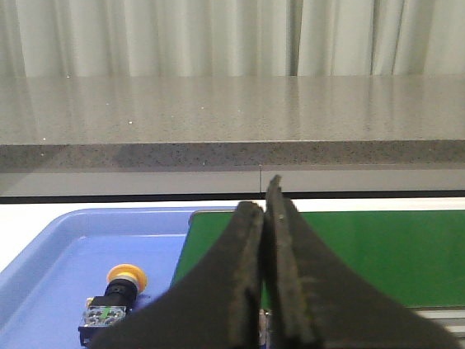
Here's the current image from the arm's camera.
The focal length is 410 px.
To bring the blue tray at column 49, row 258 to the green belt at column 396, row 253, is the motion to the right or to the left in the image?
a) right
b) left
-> a
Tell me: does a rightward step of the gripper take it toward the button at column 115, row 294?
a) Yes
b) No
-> b
